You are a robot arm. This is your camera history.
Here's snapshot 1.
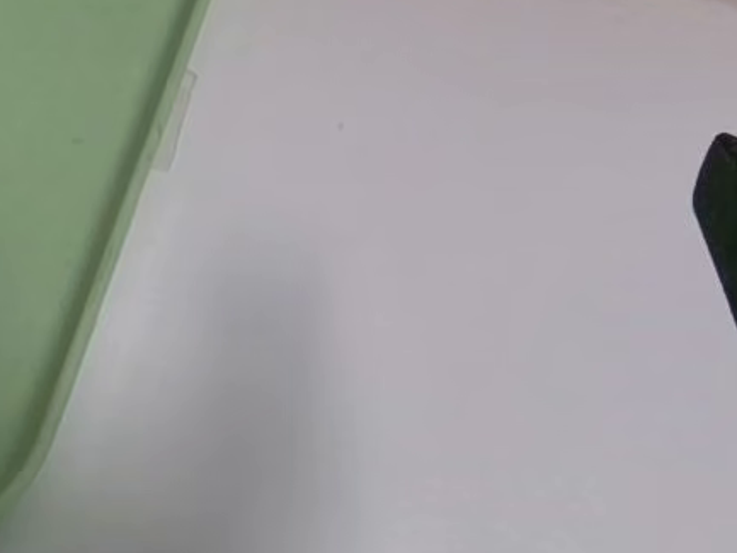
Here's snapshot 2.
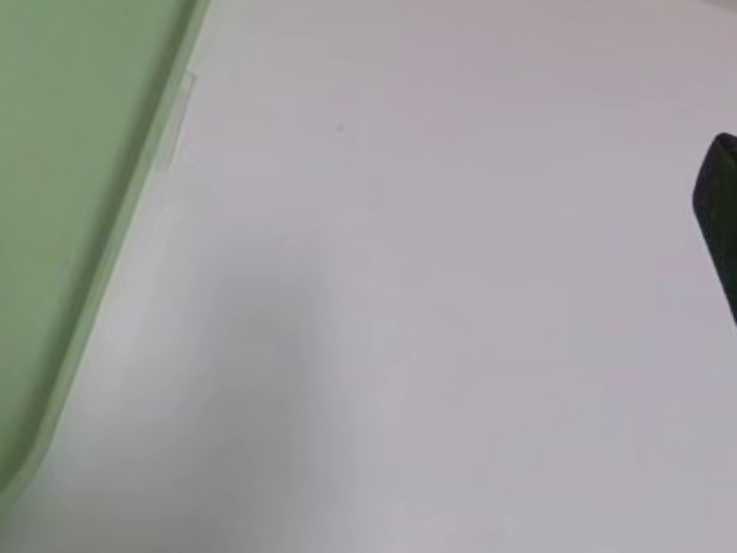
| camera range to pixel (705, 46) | 33.1 centimeters |
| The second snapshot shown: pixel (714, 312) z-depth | 28.8 centimeters |
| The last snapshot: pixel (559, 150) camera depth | 29.8 centimeters |
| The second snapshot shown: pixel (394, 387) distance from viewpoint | 25.2 centimeters |
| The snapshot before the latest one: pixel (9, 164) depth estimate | 24.5 centimeters |
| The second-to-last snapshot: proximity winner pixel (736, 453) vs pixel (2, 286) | Pixel (2, 286) |
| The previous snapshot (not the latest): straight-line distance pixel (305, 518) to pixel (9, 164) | 10.3 centimeters |
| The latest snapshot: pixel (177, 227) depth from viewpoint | 25.3 centimeters |
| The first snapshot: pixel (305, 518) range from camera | 23.2 centimeters |
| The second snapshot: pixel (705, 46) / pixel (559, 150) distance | 6.5 centimeters |
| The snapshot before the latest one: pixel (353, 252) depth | 26.4 centimeters |
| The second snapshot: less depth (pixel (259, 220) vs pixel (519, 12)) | Pixel (259, 220) |
